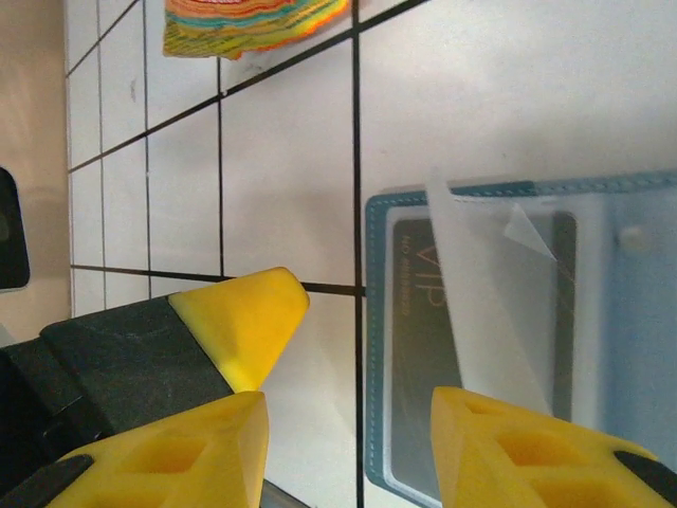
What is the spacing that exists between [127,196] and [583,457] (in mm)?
341

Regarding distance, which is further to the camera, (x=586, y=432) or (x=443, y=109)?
(x=443, y=109)

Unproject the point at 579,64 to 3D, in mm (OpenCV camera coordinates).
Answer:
(62, -50, 107)

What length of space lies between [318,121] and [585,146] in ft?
0.336

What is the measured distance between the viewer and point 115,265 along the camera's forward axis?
348mm

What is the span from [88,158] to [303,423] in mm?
346

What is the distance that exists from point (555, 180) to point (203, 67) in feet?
0.675

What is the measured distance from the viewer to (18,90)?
473 mm

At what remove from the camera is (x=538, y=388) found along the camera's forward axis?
107 millimetres

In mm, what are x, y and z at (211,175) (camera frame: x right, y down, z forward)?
(-72, -47, 236)

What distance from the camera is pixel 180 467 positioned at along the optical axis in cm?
7.4

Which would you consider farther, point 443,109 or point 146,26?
point 146,26

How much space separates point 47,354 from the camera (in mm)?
110

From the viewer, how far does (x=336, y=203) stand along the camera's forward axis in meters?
0.168

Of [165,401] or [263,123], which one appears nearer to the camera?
[165,401]

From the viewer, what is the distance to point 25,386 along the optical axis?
0.110 m

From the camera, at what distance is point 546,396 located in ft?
0.347

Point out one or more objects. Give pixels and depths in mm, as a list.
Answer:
- dark card [418,318]: 140 mm
- teal card holder [377,349]: 155 mm
